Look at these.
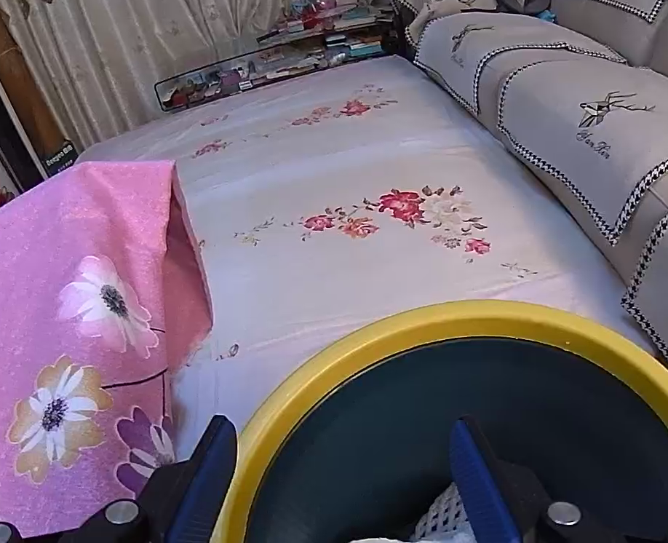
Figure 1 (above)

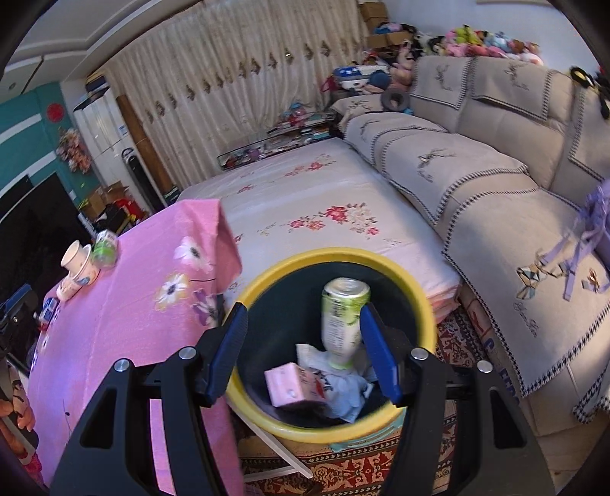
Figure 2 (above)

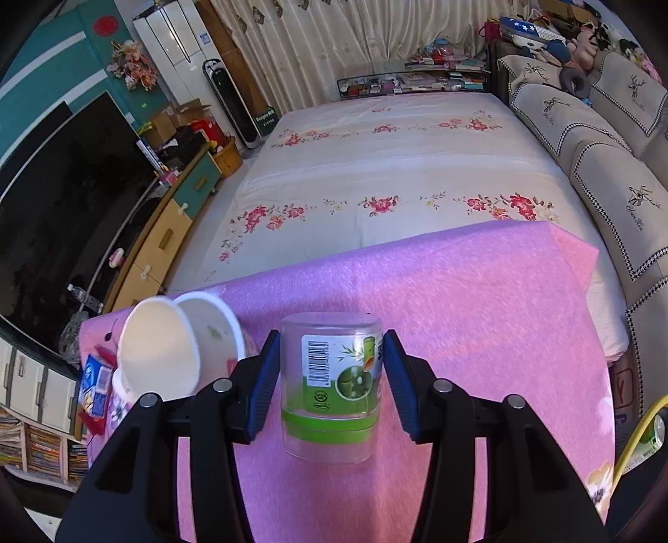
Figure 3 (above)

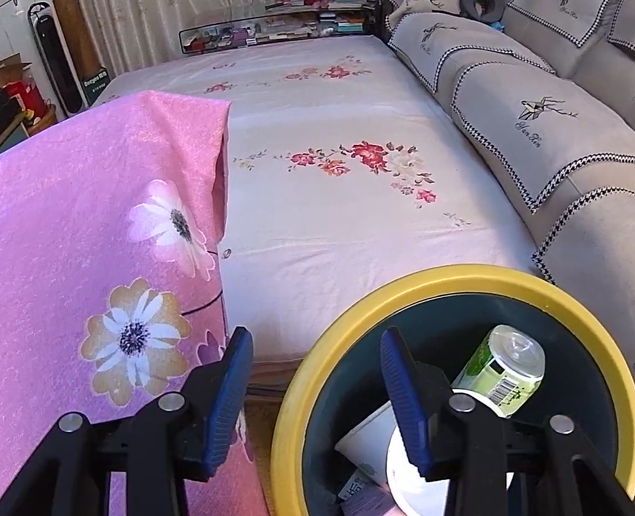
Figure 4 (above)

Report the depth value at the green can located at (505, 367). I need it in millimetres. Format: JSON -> {"answer_mm": 195}
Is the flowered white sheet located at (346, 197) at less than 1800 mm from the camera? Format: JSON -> {"answer": true}
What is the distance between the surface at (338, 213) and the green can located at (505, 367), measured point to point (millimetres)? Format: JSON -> {"answer_mm": 745}
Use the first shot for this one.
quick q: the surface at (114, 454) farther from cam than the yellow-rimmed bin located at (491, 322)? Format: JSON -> {"answer": false}
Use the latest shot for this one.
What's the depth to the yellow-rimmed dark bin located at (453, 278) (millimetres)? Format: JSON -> {"answer_mm": 213}
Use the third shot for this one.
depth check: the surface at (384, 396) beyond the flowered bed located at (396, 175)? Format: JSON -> {"answer": false}
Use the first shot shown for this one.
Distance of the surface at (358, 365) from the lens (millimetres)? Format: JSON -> {"answer_mm": 223}
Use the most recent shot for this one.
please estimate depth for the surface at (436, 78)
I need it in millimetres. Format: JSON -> {"answer_mm": 1193}
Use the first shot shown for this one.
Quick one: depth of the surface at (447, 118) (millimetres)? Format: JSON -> {"answer_mm": 1465}
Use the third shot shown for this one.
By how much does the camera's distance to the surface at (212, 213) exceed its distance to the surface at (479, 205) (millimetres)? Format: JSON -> {"answer_mm": 767}
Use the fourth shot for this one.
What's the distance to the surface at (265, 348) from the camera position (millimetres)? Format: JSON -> {"answer_mm": 684}
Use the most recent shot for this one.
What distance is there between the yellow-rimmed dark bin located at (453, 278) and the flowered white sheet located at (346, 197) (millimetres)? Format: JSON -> {"answer_mm": 760}
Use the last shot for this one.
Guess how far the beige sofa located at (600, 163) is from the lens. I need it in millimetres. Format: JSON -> {"answer_mm": 596}
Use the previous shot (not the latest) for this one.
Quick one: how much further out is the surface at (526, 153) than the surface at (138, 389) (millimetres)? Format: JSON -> {"answer_mm": 824}
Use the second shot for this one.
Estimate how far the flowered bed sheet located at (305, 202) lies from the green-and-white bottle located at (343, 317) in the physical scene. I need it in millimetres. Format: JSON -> {"answer_mm": 1161}
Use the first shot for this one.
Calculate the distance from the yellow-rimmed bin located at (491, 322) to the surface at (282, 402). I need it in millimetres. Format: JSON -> {"answer_mm": 113}
